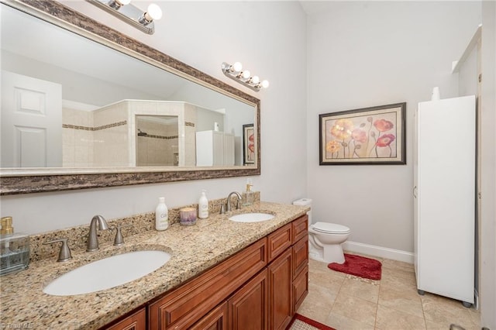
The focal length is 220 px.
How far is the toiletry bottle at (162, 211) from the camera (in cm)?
118.9
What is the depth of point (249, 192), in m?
1.945
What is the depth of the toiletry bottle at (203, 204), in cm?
146.8
